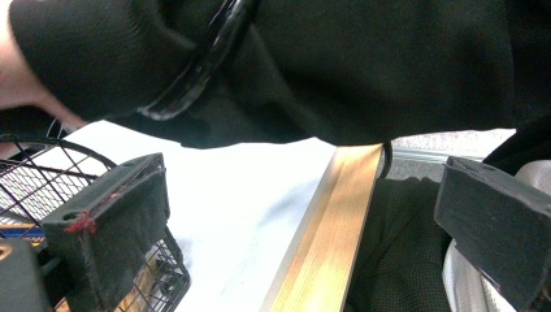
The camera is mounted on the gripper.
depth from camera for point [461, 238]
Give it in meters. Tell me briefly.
The camera is separated from point [461, 238] by 0.082 meters.
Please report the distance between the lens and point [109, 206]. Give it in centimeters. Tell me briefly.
Relative to the camera, point [109, 206] sits at a depth of 6.6 centimeters.
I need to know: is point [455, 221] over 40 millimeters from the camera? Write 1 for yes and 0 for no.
1
